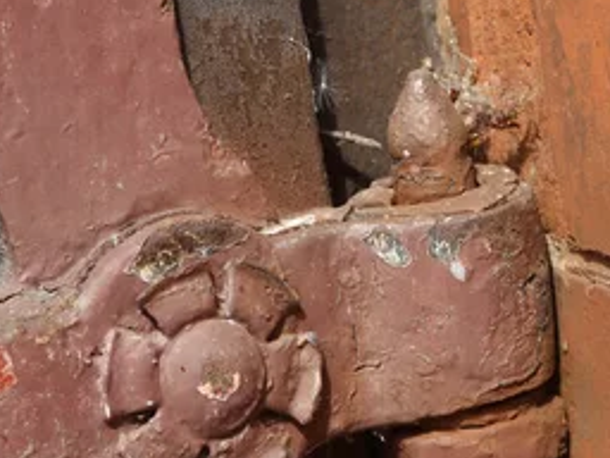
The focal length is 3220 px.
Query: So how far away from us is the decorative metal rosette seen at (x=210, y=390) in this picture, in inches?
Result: approximately 38.4 inches
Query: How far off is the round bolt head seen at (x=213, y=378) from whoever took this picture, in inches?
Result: approximately 38.4 inches
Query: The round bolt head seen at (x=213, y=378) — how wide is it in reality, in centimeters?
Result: approximately 3.6 centimeters
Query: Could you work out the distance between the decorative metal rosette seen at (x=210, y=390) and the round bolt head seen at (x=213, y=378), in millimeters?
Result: approximately 4 millimeters
